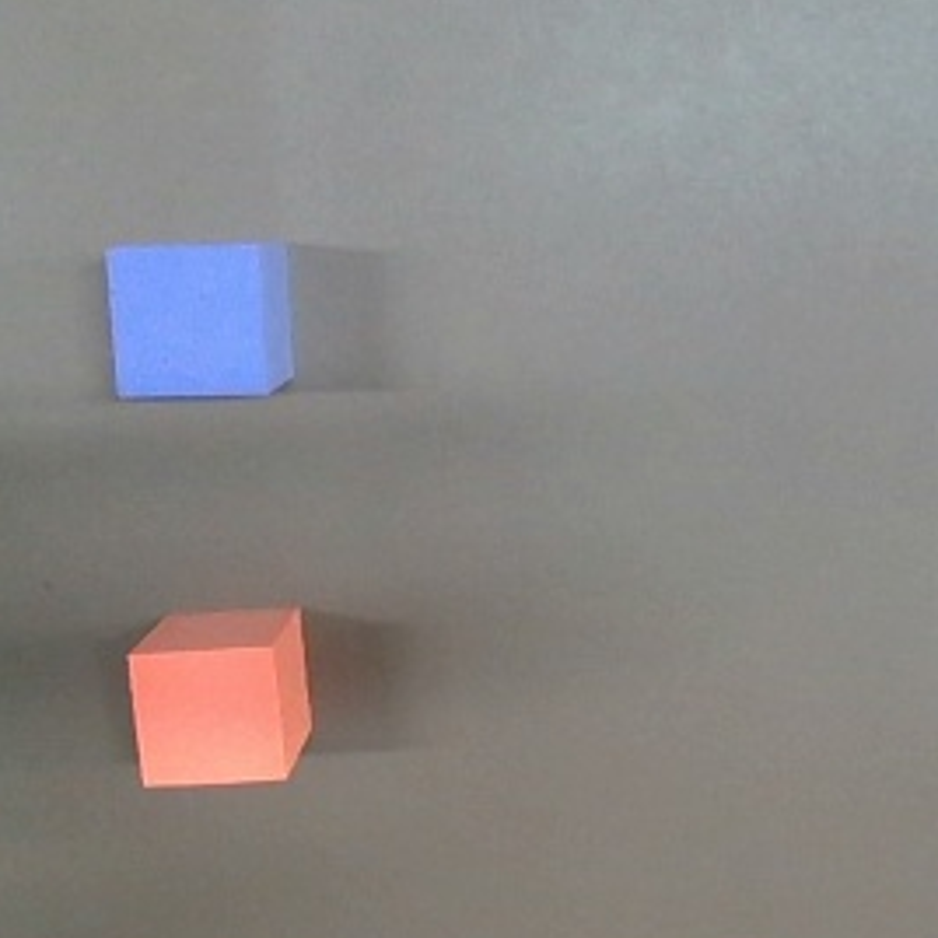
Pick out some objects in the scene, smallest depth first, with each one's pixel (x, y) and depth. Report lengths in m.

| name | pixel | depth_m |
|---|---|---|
| blue cube | [211, 320] | 0.539 |
| orange cube | [218, 698] | 0.571 |

